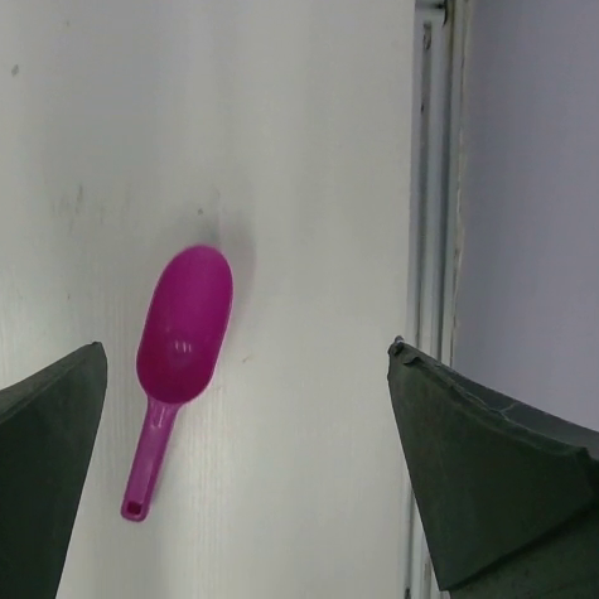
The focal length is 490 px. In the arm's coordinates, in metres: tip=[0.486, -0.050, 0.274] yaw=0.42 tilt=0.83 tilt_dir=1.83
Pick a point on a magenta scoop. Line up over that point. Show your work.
Magenta scoop: at (191, 308)
Where the gripper would land: (198, 299)
Error right in the picture ≈ -0.006 m
Error up in the picture ≈ -0.006 m
Picture right, in the arm's axes = (cos(yaw), sin(yaw)) = (cos(0.42), sin(0.42)) = (0.913, 0.408)
Picture up, in the arm's axes = (-sin(yaw), cos(yaw)) = (-0.408, 0.913)
Move = error right × picture right + error up × picture up = -0.006 × (0.913, 0.408) + (-0.006) × (-0.408, 0.913) = (-0.003, -0.008) m
Goal = tip + move = (0.486, -0.050) + (-0.003, -0.008) = (0.483, -0.058) m
Distance to move = √((-0.003)² + (-0.008)²) = 0.009 m
Lined up to begin with (within 0.02 m)? 0.009 < 0.02, so yes
